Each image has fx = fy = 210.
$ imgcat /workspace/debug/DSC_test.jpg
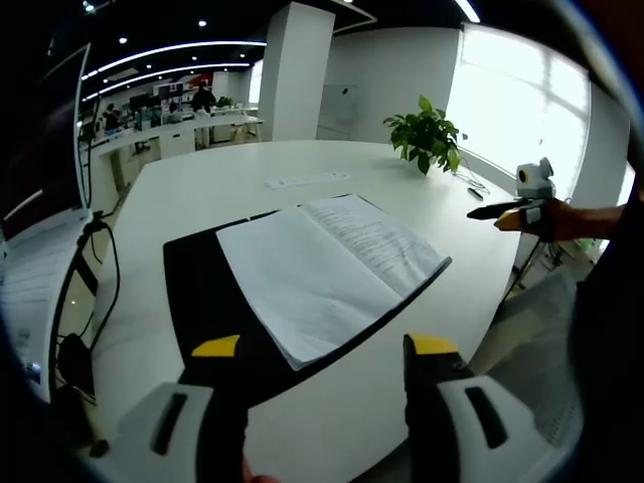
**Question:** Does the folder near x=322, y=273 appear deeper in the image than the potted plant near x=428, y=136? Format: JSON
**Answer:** {"value": false}

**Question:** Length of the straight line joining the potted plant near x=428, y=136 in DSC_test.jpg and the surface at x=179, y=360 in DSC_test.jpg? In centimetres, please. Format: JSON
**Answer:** {"value_cm": 106.5}

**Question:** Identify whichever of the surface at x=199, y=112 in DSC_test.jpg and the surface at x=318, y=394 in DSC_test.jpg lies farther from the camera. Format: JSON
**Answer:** {"value": "surface at x=199, y=112 in DSC_test.jpg"}

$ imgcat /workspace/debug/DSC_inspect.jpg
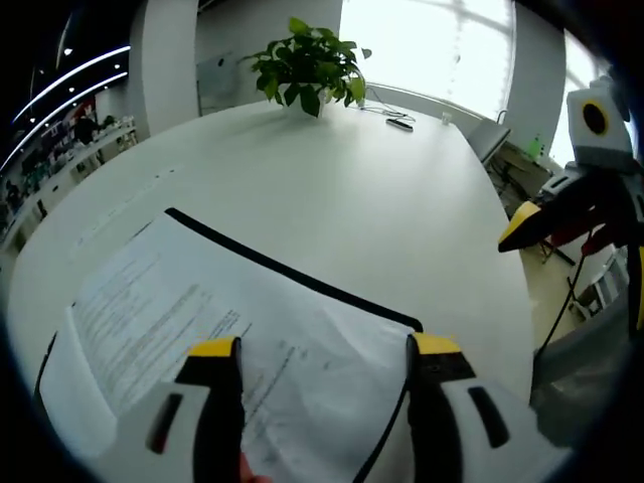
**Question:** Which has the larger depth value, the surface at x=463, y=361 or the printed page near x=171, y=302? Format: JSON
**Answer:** {"value": "printed page near x=171, y=302"}

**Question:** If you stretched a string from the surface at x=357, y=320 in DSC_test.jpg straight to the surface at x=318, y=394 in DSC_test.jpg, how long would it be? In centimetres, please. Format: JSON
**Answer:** {"value_cm": 11.0}

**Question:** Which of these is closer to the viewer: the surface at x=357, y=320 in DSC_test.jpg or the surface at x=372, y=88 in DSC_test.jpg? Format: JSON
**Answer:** {"value": "surface at x=357, y=320 in DSC_test.jpg"}

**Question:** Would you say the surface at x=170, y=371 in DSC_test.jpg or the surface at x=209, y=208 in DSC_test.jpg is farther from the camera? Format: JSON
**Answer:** {"value": "surface at x=209, y=208 in DSC_test.jpg"}

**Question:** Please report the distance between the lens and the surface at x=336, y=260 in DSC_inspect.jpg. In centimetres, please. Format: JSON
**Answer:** {"value_cm": 18.8}

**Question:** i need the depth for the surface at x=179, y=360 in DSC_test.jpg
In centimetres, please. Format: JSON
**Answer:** {"value_cm": 17.3}

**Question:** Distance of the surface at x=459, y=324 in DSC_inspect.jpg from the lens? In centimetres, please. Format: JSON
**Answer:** {"value_cm": 14.2}

